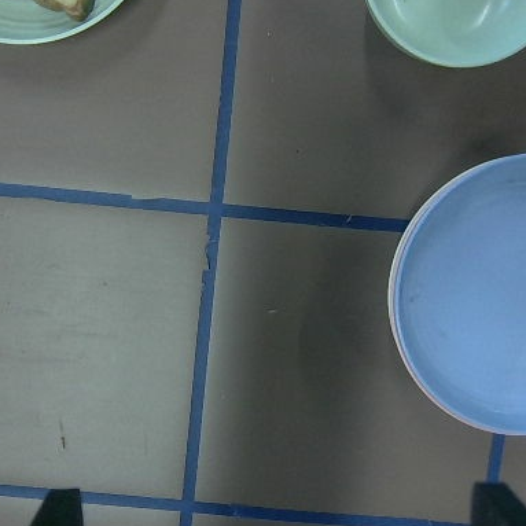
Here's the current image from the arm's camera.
Input: In gripper-forward terms, how far away is the blue plate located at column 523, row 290 from the tips?
Output: about 33.1 cm
Input: which way to nudge the arm for the blue plate, left or right
Output: right
